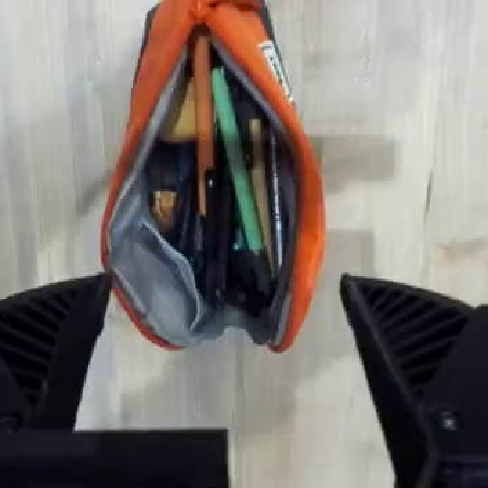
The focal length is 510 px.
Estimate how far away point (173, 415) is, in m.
0.403
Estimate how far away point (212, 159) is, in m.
0.308
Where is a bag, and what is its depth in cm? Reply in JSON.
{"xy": [183, 310], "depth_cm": 32.2}
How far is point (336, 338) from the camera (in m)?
0.385
